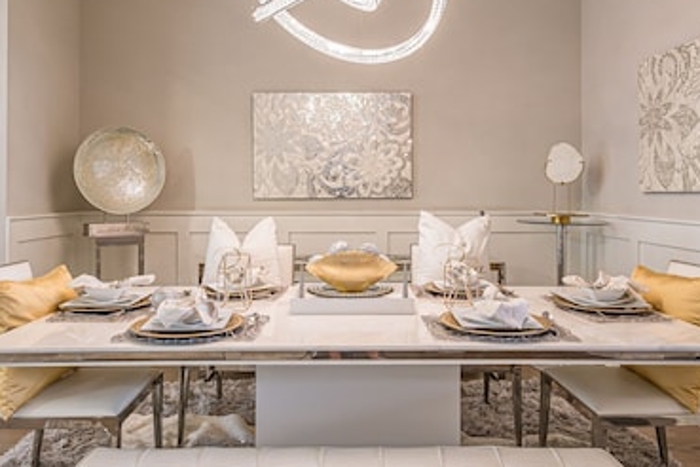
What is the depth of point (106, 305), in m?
1.994
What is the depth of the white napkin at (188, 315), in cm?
166.7
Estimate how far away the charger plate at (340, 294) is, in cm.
222.1
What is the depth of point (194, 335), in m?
1.630
